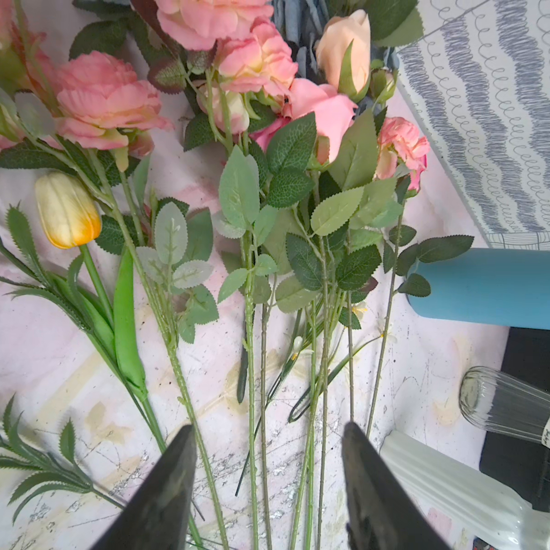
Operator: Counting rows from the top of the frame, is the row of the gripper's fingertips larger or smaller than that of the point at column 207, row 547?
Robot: smaller
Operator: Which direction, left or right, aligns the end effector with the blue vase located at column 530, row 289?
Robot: right
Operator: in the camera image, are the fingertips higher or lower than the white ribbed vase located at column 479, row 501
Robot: higher
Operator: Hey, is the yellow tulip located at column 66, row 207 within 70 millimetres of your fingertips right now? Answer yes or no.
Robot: no
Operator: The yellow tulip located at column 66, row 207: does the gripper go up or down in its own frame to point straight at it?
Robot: up
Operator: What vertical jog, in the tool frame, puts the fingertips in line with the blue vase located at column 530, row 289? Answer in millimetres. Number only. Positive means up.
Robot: -82
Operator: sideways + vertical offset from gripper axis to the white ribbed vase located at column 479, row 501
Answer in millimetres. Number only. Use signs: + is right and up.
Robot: (226, -271)
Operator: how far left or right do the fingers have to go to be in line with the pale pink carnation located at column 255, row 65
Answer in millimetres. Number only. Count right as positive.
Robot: -8
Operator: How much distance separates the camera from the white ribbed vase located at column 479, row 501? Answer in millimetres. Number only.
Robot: 331
